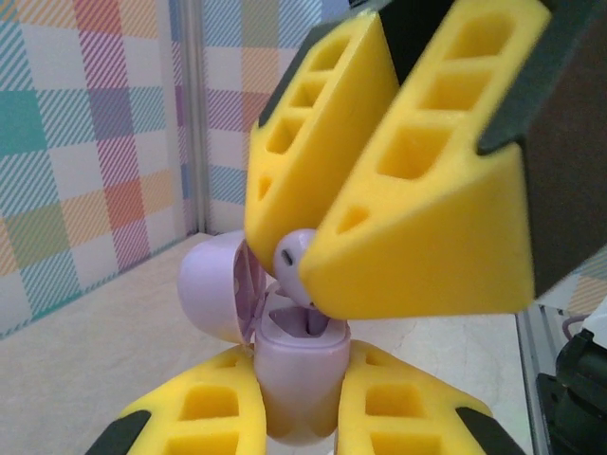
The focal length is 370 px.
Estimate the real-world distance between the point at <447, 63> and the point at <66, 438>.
51.5 centimeters.
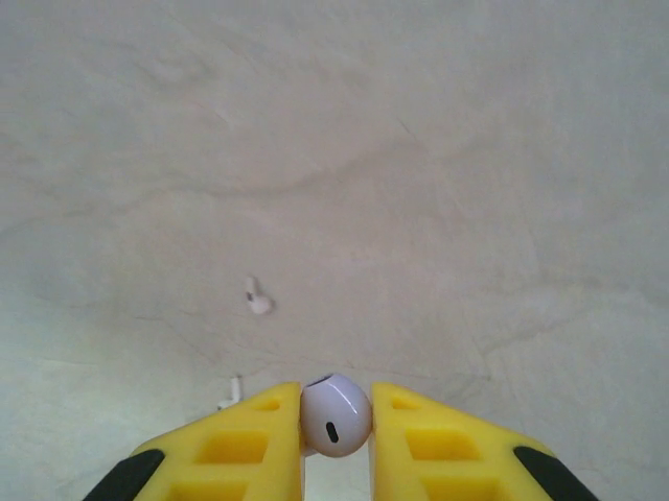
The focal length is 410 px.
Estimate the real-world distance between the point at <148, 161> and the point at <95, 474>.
27.5 centimeters.
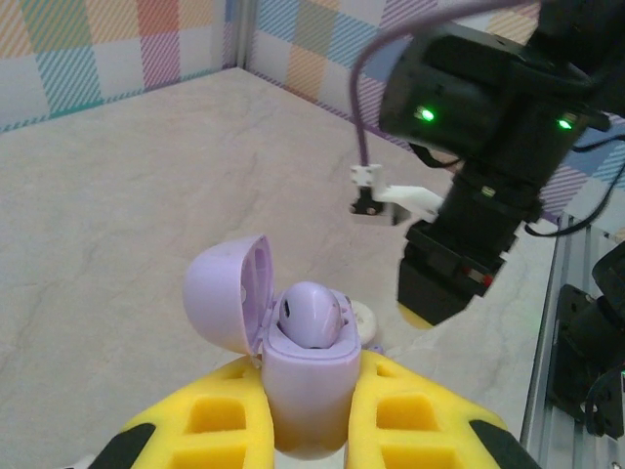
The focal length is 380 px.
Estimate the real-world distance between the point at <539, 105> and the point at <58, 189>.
49.5 centimeters.
